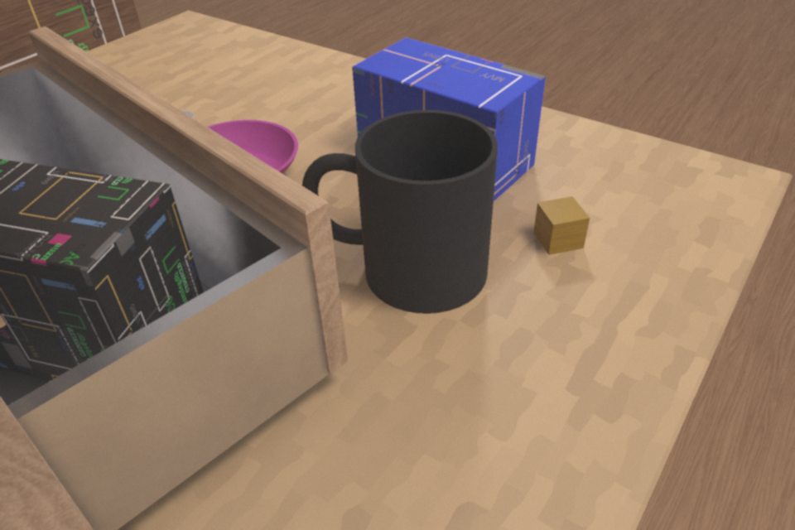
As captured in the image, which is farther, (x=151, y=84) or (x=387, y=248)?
(x=151, y=84)

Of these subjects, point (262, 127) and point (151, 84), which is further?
point (151, 84)

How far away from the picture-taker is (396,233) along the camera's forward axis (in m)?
0.35

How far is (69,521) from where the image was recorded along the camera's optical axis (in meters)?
0.22

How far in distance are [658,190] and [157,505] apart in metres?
0.38

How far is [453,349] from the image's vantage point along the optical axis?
14.19 inches

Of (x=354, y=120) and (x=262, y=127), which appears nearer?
(x=262, y=127)

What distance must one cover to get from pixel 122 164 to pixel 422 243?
7.35 inches

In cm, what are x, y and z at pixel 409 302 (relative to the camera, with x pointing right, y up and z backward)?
(0.7, -2.2, -37.9)

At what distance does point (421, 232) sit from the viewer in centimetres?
34.2

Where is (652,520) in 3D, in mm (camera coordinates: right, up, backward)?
(491, -492, -1247)

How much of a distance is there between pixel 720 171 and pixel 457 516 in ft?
1.13

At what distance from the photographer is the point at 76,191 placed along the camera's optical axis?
0.986 feet

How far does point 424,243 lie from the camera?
0.35m

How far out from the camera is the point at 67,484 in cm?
24.1

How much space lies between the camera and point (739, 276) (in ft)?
1.31

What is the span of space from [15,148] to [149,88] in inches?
8.06
